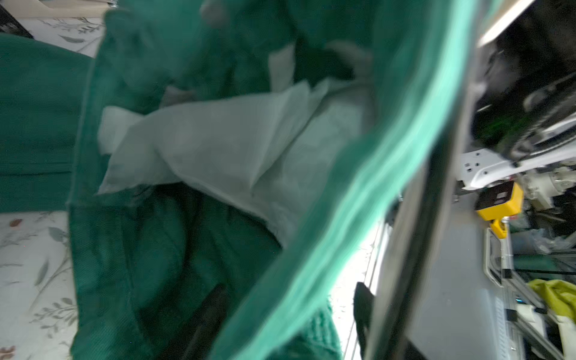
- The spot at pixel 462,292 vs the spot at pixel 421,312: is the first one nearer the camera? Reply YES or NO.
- NO
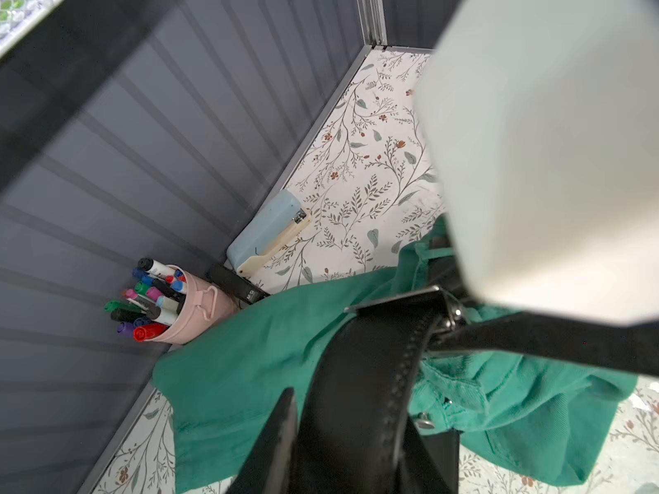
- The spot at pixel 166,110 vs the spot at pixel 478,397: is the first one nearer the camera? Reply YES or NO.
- NO
